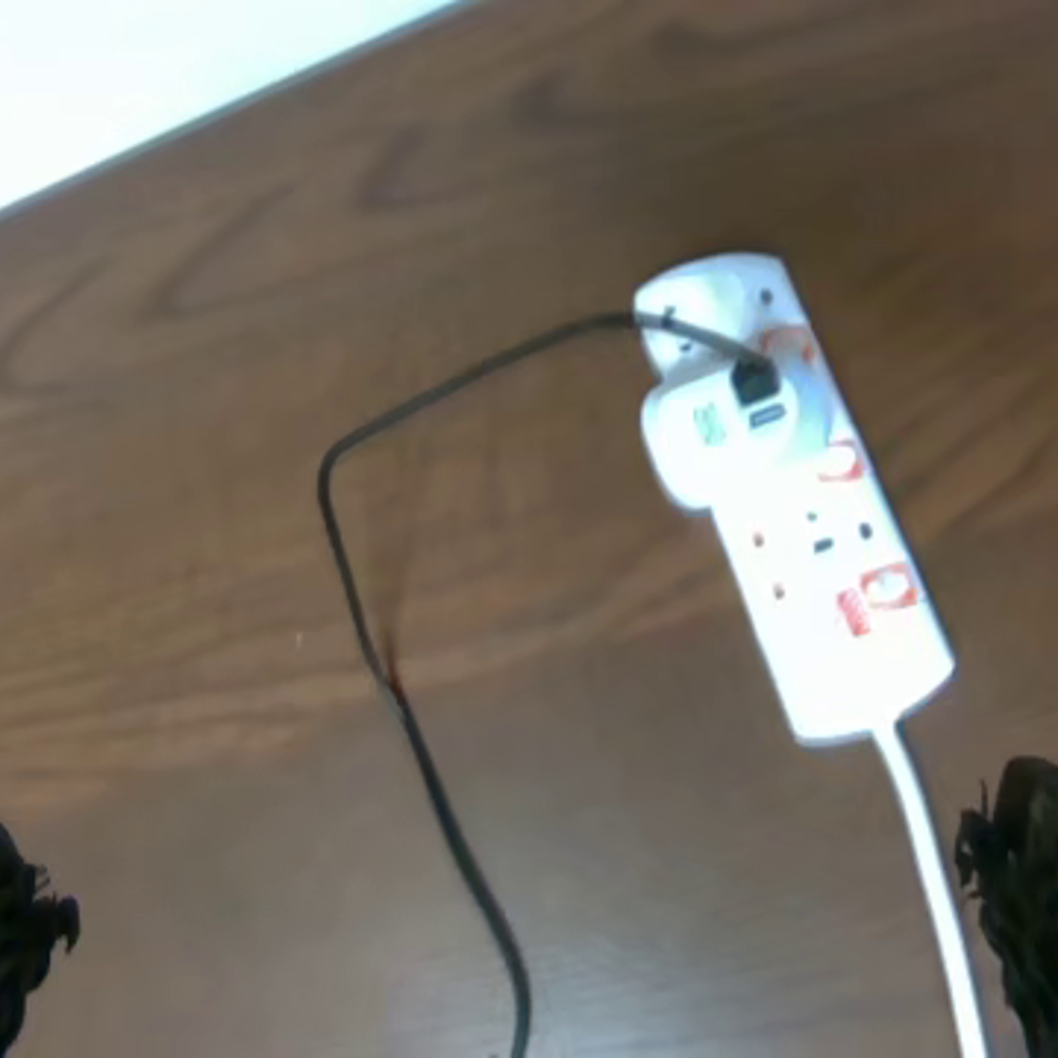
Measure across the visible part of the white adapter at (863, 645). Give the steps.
Physical size ≈ 6.7 cm
Edge pixels: (776, 684), (935, 614)
Size in pixels = √((935 - 776)² + (684 - 614)²) = 174 px
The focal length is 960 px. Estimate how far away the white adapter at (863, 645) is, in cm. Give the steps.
Depth = focal length × physical size / size in pixels = 960 × 6.7 / 174 = 37.0 cm
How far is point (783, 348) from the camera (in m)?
0.40
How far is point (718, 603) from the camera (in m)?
0.41
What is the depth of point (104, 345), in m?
0.53
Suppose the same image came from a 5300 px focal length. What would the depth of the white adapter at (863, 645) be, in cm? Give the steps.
Depth = focal length × physical size / size in pixels = 5300 × 6.7 / 174 = 204.1 cm
